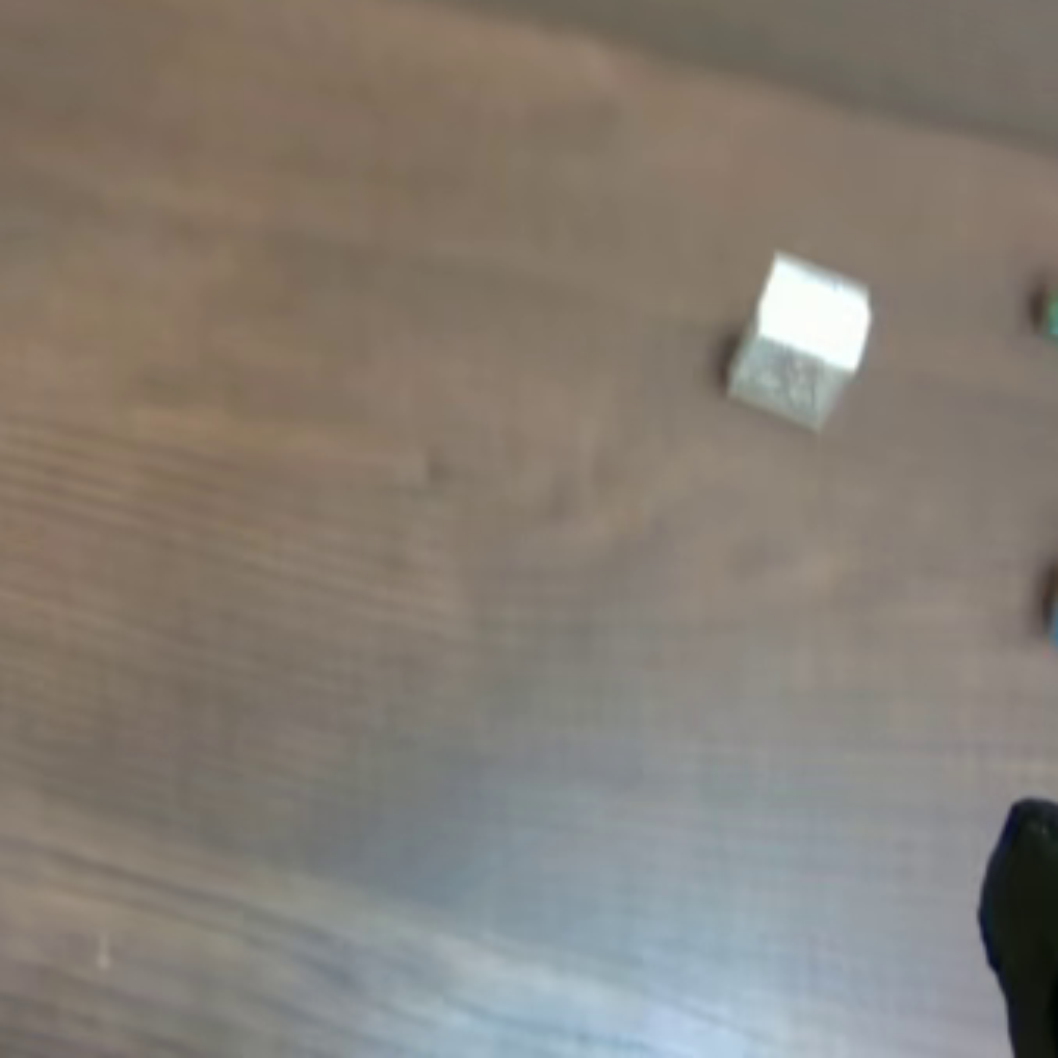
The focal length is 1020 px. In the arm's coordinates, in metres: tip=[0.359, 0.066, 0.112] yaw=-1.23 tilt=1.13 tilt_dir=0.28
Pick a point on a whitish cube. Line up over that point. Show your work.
Whitish cube: at (800, 351)
Spot straight below the gripper: below the image
Gap right in the image ≈ 0.118 m
Gap up in the image ≈ 0.192 m
Image right, in the arm's axes = (cos(yaw), sin(yaw)) = (cos(-1.23), sin(-1.23)) = (0.334, -0.942)
Image up, in the arm's axes = (-sin(yaw), cos(yaw)) = (0.942, 0.334)
Move = gap right · image right + gap up · image up = 0.118 · (0.334, -0.942) + 0.192 · (0.942, 0.334) = (0.220, -0.047) m
Target = tip + move = (0.359, 0.066) + (0.220, -0.047) = (0.579, 0.019) m
Length of the move = √(0.220² + (-0.047)²) = 0.225 m
Already lined up (within 0.02 m)? 0.225 ≥ 0.02, so no
